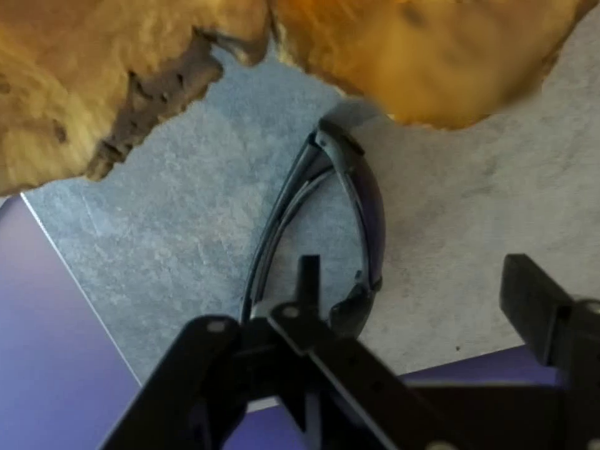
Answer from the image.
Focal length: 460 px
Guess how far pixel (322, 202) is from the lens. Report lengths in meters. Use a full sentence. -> From where the picture was taken, pixel (322, 202) is about 0.201 m away.
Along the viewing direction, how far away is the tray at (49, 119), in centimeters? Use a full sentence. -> The z-distance from the camera to the tray at (49, 119) is 12.3 cm.
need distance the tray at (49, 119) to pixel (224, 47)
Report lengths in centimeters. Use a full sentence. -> Going straight from the tray at (49, 119) to pixel (224, 47) covers 5.0 cm.
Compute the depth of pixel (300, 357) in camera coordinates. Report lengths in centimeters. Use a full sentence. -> Seen from the camera, pixel (300, 357) lies at a depth of 10.2 cm.
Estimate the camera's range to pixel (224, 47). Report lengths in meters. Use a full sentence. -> Seen from the camera, pixel (224, 47) lies at a depth of 0.116 m.
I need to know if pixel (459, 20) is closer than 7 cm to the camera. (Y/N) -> N
